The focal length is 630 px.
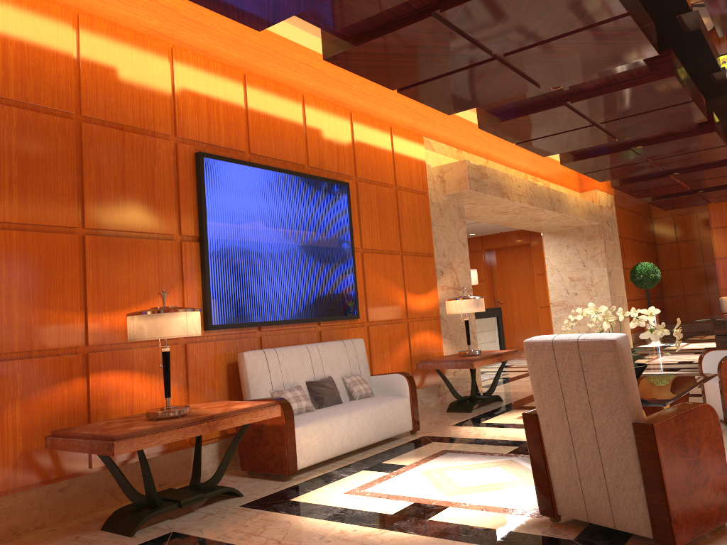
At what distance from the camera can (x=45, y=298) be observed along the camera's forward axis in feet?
13.2

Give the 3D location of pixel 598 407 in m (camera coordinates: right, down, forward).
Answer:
(1.09, 0.74, 2.91)

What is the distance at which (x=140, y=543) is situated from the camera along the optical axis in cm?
345

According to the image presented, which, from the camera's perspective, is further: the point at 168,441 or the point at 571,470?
the point at 168,441

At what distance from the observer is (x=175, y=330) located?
384 centimetres

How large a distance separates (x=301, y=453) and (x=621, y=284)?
37.2ft

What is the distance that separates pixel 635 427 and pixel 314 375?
3210 millimetres

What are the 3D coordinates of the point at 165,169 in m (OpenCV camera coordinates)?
(-1.55, -0.60, 4.90)

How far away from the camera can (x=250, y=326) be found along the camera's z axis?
17.5 feet

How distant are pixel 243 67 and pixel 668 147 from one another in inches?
262

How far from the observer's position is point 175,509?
4045mm

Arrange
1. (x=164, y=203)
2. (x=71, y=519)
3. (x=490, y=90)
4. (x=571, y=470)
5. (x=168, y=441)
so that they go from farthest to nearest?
(x=490, y=90), (x=164, y=203), (x=71, y=519), (x=168, y=441), (x=571, y=470)

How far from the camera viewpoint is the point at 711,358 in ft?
18.6

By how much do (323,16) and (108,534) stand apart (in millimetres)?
3730

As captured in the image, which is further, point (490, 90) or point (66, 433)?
point (490, 90)

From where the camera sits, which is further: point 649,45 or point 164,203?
point 649,45

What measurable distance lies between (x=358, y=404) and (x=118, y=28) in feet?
11.7

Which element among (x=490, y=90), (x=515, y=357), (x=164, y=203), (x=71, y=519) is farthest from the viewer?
(x=515, y=357)

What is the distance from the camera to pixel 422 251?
25.9 feet

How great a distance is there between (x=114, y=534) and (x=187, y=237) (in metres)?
2.22

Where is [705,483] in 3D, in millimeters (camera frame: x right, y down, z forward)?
(1555, 1075, 2862)

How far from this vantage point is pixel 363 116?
284 inches

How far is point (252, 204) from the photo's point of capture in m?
5.54
